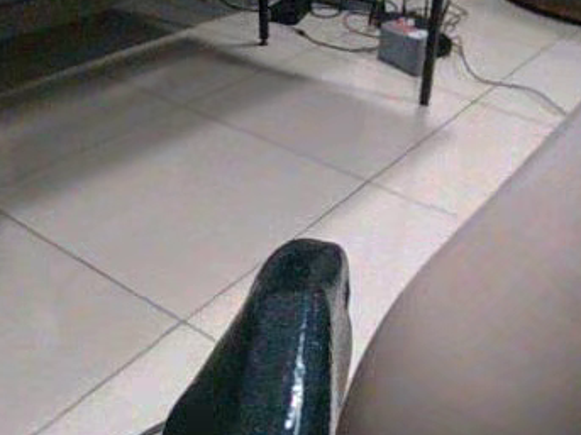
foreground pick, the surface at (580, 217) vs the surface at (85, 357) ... The surface at (580, 217).
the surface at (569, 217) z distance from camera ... 62 millimetres.
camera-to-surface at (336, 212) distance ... 1165 millimetres.
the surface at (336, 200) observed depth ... 1191 millimetres.
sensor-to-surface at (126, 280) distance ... 1036 millimetres.
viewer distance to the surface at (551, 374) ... 62 millimetres.
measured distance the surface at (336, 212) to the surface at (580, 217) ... 1105 millimetres.
